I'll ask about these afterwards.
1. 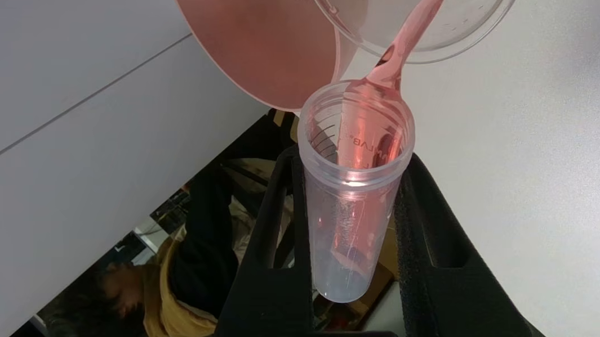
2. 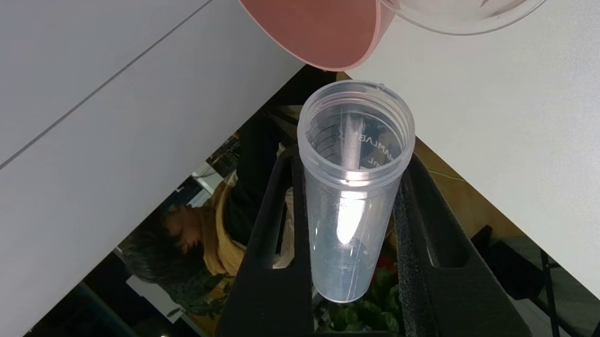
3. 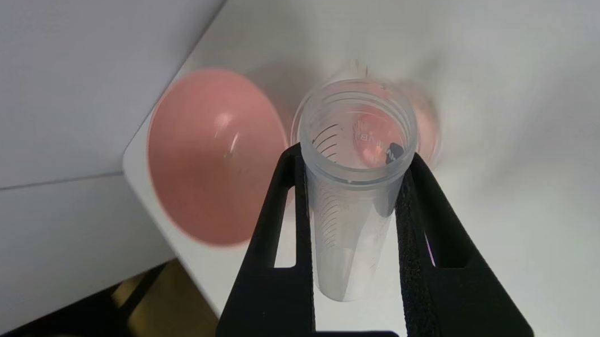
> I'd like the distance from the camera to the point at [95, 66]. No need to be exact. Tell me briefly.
0.33 metres or so.
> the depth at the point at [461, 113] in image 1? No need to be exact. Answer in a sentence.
I'd say 0.26 metres.
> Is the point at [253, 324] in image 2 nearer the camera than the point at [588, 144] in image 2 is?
Yes
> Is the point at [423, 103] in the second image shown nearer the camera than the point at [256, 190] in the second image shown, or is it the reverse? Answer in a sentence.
That would be the point at [423, 103] in the second image shown.
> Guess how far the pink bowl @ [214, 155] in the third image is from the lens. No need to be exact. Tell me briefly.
Roughly 0.37 metres from the viewpoint.
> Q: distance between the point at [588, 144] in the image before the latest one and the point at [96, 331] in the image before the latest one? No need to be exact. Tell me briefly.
Around 3.78 metres, point to point.
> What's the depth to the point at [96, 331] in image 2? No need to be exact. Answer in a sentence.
The point at [96, 331] in image 2 sits about 3.16 metres away.
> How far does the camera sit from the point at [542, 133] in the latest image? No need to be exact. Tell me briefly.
Maybe 0.26 metres.
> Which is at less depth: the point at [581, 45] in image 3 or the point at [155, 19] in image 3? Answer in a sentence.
It looks like the point at [581, 45] in image 3 is nearer.
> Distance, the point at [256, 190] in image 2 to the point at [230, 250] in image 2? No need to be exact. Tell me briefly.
Approximately 0.20 metres.
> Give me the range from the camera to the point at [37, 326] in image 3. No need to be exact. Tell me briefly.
Estimated at 0.85 metres.
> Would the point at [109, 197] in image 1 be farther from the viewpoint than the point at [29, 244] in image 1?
Yes
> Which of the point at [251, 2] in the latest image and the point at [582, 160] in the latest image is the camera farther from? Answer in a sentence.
The more distant is the point at [251, 2] in the latest image.
